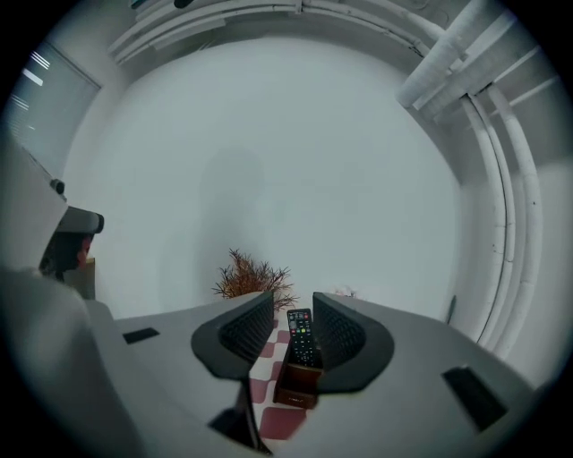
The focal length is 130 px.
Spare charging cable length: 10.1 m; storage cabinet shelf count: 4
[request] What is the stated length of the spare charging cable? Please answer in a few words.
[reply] 10.1 m
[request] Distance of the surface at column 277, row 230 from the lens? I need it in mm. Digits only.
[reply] 482
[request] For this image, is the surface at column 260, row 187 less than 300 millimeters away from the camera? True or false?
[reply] false
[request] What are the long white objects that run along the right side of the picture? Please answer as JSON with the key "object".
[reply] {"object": "pipes"}
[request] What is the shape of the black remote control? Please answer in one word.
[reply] Rectangular
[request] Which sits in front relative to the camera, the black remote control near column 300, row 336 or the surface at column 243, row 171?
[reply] black remote control near column 300, row 336
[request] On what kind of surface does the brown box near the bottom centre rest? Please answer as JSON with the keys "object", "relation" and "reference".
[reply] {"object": "brown box", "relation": "on", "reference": "red and white checkered surface"}
